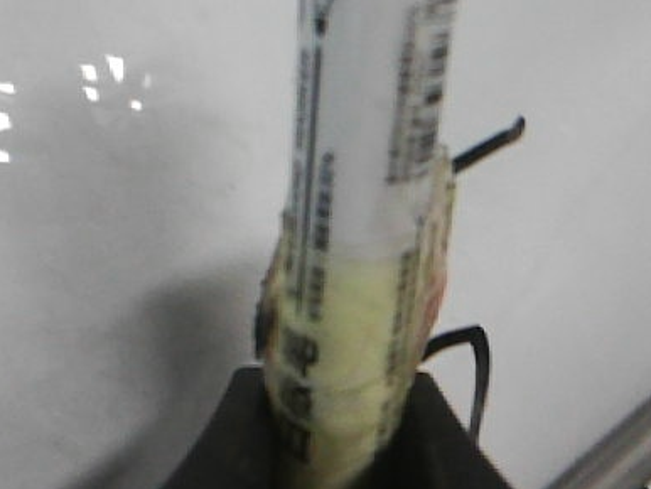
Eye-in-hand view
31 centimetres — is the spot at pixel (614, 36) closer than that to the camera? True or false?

True.

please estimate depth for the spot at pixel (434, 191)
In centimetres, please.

8.2 centimetres.

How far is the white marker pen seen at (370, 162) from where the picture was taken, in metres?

0.074 metres.

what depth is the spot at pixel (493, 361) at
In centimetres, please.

18.9 centimetres.

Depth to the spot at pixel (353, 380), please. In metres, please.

0.087 metres.

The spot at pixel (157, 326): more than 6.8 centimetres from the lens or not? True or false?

True.

